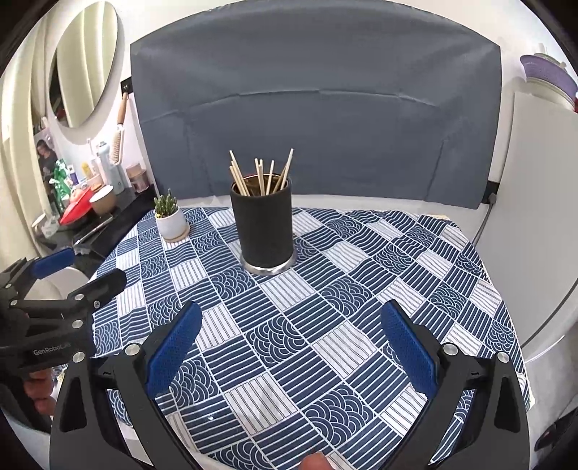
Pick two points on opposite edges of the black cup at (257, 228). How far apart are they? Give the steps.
Actual size ~ 9.9 cm
Edge pixels: (237, 230), (292, 225)
Size in the image = sqrt((292 - 237)**2 + (230 - 225)**2) = 55 px
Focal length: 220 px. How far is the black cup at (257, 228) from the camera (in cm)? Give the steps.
Distance = focal length * actual size / size in the image = 220 * 9.9 / 55 = 39.6 cm
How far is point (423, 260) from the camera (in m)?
0.428
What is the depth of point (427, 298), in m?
0.352
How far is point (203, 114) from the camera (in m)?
0.537
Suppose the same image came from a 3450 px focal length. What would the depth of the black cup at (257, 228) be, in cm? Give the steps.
Distance = focal length * actual size / size in the image = 3450 * 9.9 / 55 = 621.0 cm
